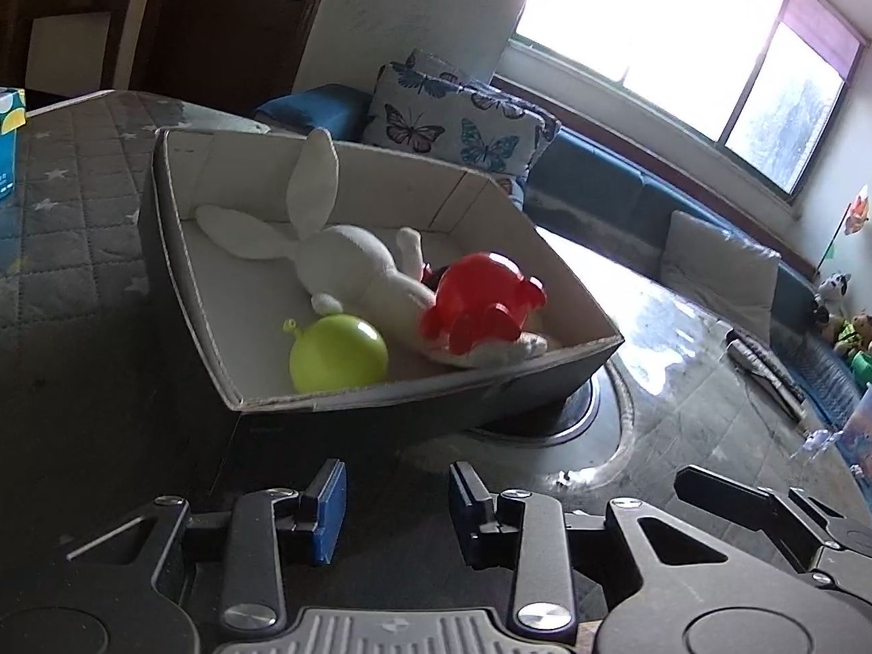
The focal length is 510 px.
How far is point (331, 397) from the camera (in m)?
0.180
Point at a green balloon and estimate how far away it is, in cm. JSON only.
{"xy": [336, 353], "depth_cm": 22.6}
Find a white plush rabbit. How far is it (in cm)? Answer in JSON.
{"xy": [338, 256], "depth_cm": 27.3}
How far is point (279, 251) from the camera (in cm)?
31.7
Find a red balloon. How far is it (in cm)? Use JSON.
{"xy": [479, 300], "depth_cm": 23.0}
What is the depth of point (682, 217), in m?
1.853
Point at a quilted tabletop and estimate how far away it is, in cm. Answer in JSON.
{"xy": [55, 252], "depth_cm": 29.3}
